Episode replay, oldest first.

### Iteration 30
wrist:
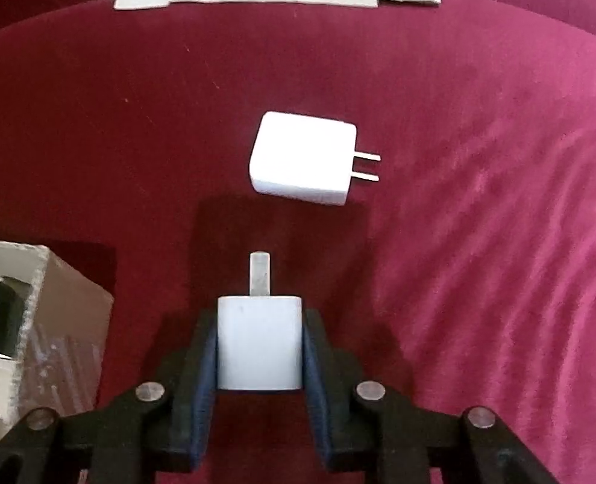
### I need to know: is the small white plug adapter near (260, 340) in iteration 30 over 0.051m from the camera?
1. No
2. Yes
2. Yes


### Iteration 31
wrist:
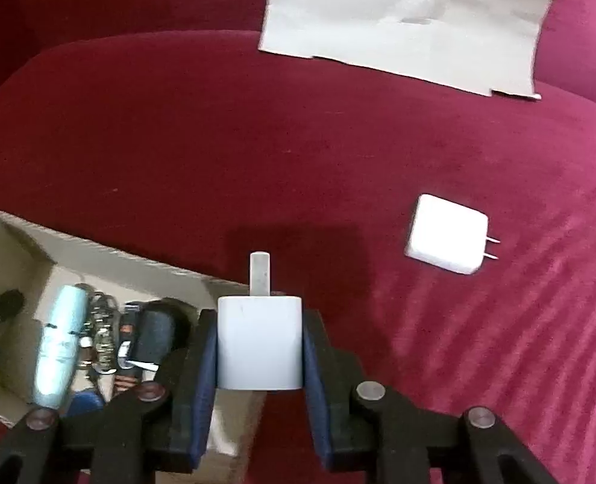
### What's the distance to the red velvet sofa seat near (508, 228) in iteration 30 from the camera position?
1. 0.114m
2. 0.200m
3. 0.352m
2. 0.200m

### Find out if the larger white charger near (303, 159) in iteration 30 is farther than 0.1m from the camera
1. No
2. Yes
2. Yes

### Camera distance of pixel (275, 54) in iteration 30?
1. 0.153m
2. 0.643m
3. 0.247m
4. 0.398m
3. 0.247m

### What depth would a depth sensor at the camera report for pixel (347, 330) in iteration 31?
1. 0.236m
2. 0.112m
1. 0.236m

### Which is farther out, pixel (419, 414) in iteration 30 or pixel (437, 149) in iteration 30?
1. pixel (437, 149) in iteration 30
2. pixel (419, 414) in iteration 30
1. pixel (437, 149) in iteration 30

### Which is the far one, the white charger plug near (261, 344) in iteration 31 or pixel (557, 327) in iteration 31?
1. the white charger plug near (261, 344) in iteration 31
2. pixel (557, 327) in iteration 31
2. pixel (557, 327) in iteration 31

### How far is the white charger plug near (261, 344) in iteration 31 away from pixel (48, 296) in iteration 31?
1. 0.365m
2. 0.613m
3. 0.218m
3. 0.218m

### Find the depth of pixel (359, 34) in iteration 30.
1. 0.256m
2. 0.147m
1. 0.256m

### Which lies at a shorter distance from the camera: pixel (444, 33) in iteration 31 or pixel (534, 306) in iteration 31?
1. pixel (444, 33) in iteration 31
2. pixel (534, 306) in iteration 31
2. pixel (534, 306) in iteration 31

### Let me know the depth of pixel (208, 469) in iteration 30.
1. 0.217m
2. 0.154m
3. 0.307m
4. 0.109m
2. 0.154m

